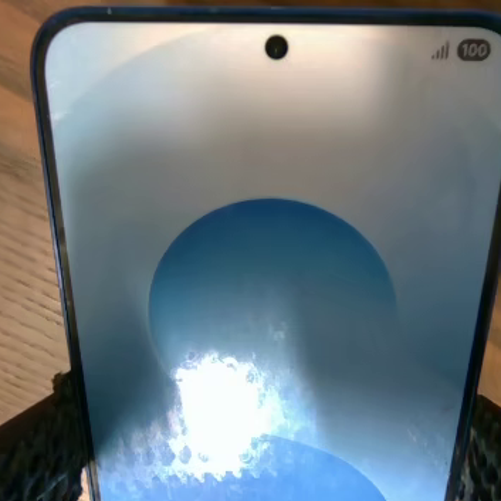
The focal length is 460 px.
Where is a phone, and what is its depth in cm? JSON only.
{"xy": [281, 142], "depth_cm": 7.3}
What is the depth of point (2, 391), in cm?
13.4
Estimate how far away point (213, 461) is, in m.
0.090
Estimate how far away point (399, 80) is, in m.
0.069
